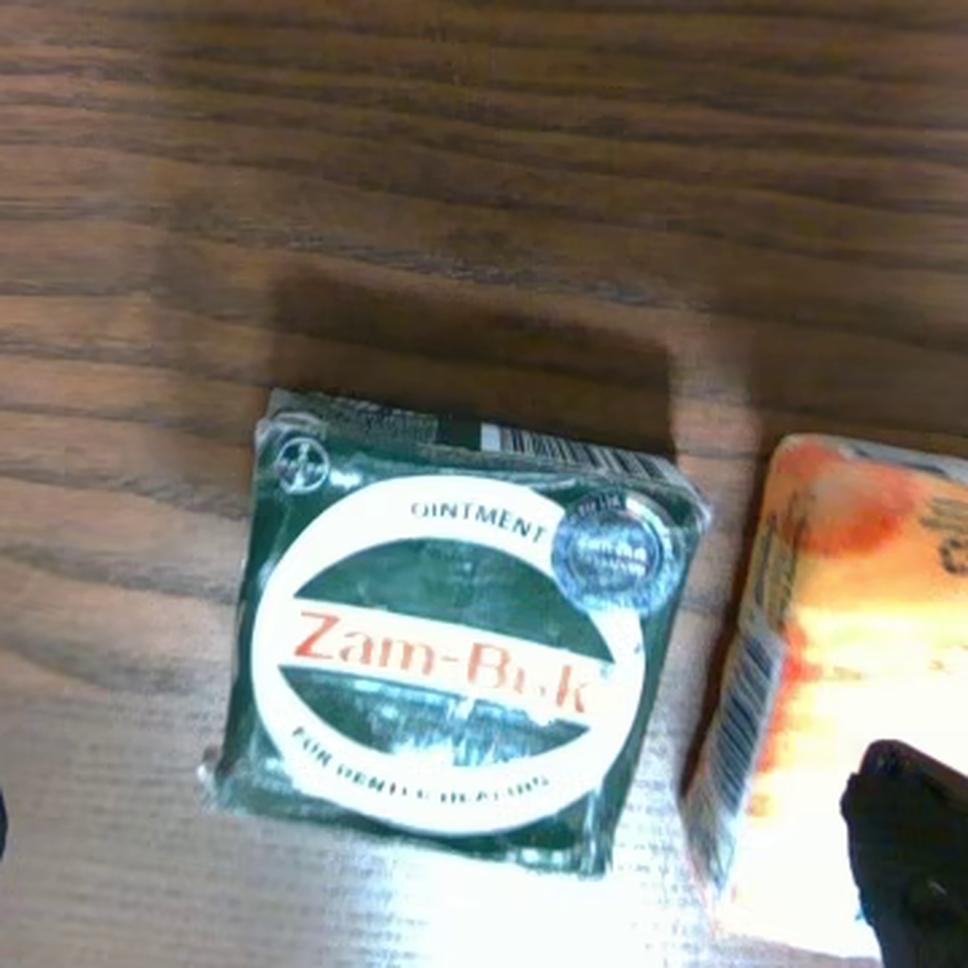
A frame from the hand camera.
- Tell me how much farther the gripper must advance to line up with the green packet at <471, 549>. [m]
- 0.032 m
